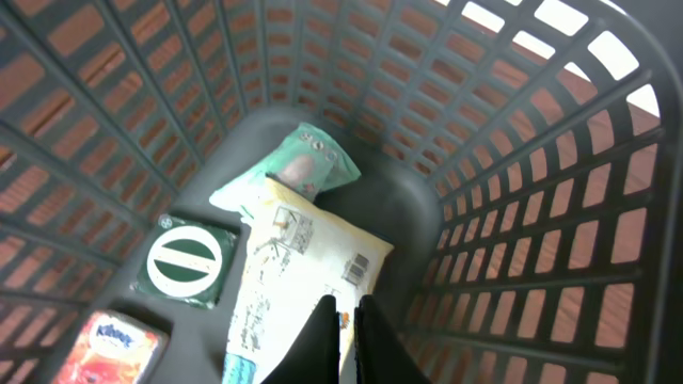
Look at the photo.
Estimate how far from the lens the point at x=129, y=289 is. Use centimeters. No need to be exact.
28 centimeters

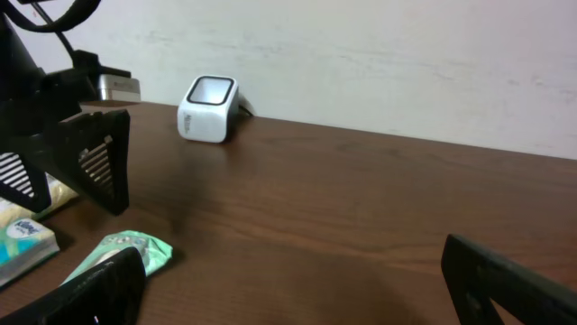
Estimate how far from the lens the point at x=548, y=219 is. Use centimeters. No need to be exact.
39 centimeters

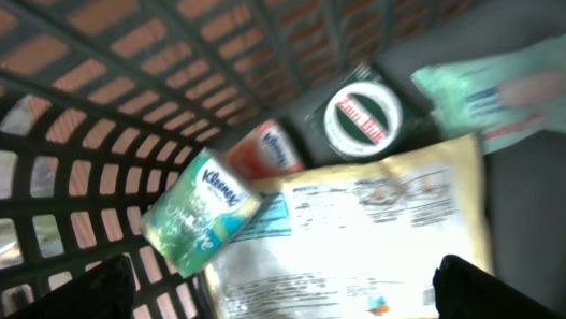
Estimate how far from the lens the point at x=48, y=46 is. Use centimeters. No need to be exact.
14 centimeters

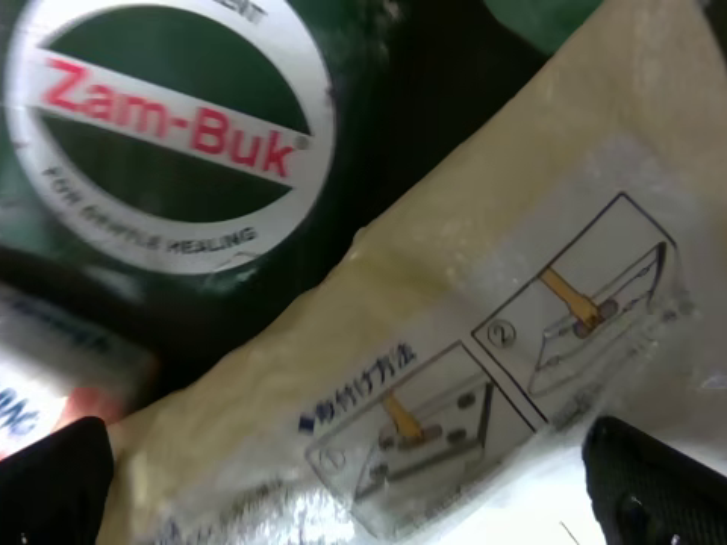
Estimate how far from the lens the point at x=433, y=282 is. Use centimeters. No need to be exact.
8 centimeters

